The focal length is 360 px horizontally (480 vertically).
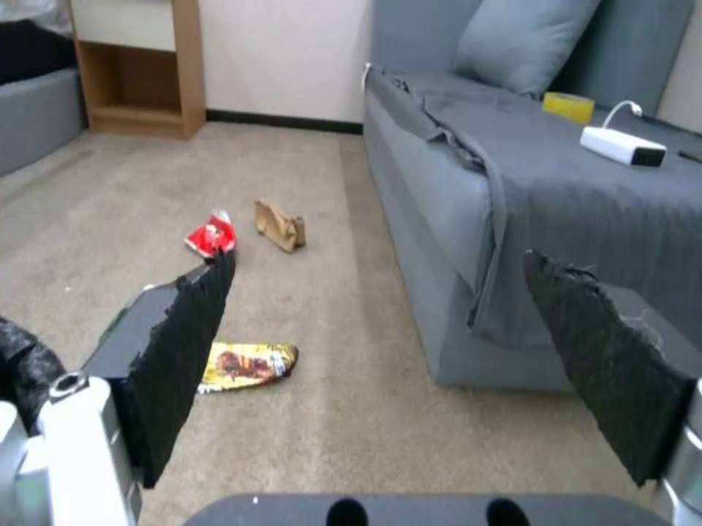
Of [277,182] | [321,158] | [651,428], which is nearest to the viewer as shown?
[651,428]

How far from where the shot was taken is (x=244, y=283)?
2.682 ft

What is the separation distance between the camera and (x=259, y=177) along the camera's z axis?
1331mm

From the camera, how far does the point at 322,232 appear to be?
3.443 ft

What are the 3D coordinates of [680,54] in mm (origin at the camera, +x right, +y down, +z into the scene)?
(912, -435, 989)

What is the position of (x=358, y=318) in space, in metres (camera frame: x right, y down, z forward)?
(0.015, 0.089, 0.763)

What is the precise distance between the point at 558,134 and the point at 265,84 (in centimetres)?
149.9

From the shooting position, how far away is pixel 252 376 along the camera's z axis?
23.75 inches

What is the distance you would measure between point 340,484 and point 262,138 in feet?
4.785

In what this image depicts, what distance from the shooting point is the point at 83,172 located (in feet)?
3.938

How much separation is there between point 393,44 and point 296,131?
58.3 centimetres

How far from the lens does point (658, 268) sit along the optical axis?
19.43 inches

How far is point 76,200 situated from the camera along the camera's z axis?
104.1 cm

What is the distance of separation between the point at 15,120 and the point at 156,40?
0.528 metres

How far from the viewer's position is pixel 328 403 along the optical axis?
1.939ft

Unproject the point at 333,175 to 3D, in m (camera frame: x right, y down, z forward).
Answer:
(-0.075, -0.263, 1.428)

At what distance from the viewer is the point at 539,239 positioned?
465 mm

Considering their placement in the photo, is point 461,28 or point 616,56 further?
point 461,28

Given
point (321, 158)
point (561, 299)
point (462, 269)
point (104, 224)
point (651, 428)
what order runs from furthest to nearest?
1. point (321, 158)
2. point (104, 224)
3. point (462, 269)
4. point (561, 299)
5. point (651, 428)

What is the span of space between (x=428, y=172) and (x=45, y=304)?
0.769m

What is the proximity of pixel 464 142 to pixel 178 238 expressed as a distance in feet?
2.431

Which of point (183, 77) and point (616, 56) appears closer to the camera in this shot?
point (616, 56)

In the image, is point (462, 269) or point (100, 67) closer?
point (462, 269)
